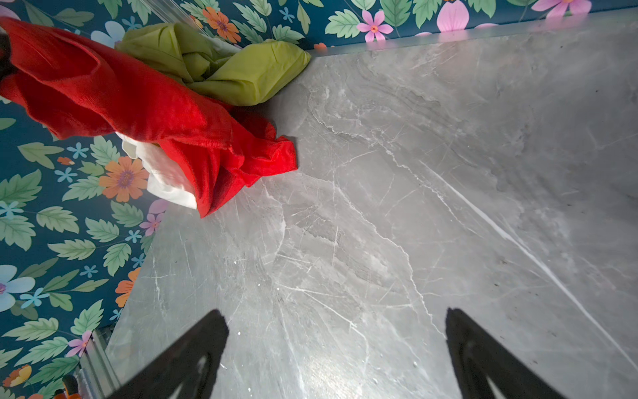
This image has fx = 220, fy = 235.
Question: how far the spot at pixel (102, 348) from the spot at pixel (396, 155)
In centimeters, please.
Answer: 75.6 cm

Question: Guess how far the spot at pixel (396, 155) is from the lens. In centimeters, please.
Answer: 30.8 cm

Question: What's the camera depth reading for the spot at pixel (196, 360) in centimeters?
Answer: 7.9 cm

Question: how far apart the spot at pixel (196, 360) and the spot at pixel (106, 202)
In centimeters, please.
Answer: 66.1 cm

